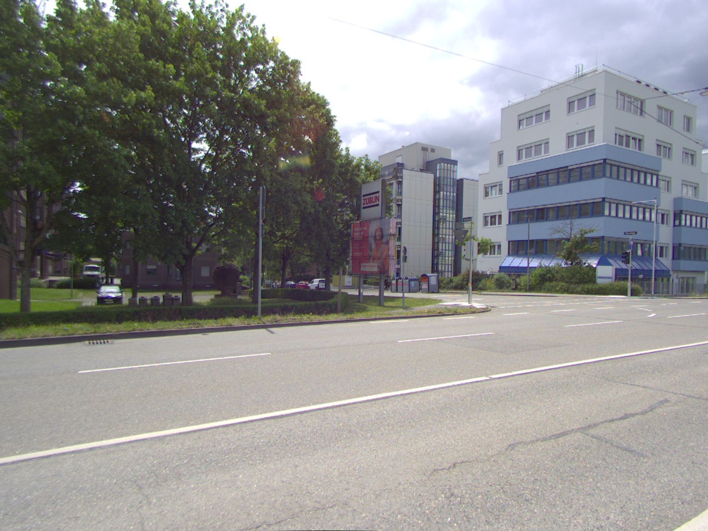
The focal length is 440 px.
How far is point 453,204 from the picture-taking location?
248ft

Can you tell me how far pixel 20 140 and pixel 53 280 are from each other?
38.8 meters

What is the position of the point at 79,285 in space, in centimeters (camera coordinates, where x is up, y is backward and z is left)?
(-205, -4527, 2956)

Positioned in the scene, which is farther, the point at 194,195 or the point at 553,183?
the point at 553,183

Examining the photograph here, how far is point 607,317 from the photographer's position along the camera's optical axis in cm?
1447

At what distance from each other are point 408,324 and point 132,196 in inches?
410

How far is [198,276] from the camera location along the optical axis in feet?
166

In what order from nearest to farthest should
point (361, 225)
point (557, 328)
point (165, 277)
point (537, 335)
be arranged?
point (537, 335) < point (557, 328) < point (361, 225) < point (165, 277)

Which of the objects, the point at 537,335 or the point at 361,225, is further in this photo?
the point at 361,225

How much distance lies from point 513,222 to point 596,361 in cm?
4824

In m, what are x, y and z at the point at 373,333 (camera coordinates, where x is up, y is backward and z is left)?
(-1.52, -10.15, -0.45)

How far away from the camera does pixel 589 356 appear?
766 cm

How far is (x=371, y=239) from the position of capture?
24620mm

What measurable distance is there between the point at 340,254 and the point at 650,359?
75.1 feet

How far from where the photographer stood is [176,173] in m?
17.2

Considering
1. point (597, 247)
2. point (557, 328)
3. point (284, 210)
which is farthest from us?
point (597, 247)

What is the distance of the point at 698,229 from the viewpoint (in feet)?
181

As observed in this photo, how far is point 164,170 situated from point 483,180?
1918 inches

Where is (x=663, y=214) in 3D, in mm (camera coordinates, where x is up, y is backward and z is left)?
(5688, -52706, -35793)

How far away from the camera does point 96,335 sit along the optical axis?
9189 millimetres

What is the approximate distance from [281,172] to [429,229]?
55913 millimetres

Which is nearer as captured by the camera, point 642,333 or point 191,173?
point 642,333

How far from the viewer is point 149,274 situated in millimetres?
48019
